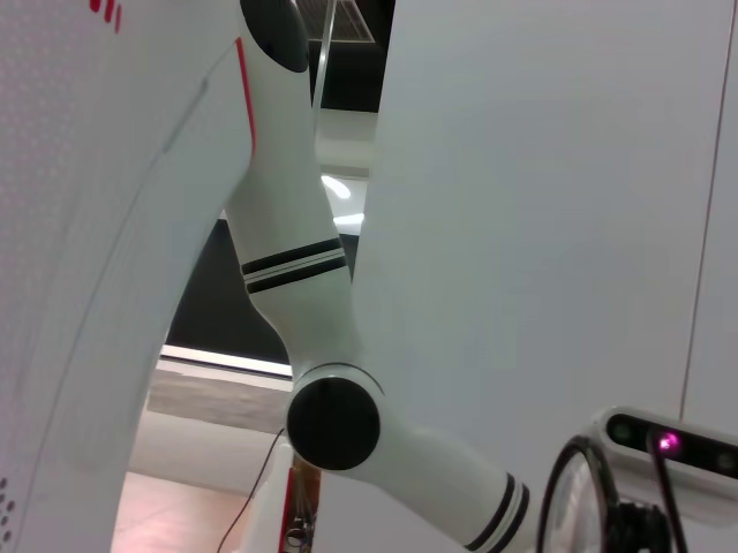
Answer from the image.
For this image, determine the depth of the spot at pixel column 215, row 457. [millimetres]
2652 millimetres

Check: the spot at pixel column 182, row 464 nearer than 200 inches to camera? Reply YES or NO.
YES

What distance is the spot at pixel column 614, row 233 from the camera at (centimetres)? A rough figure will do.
70 centimetres

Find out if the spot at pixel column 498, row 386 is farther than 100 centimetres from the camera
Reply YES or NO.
NO

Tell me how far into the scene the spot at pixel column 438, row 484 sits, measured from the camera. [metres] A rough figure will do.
0.45 metres

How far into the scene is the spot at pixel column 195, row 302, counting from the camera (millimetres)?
3394 millimetres

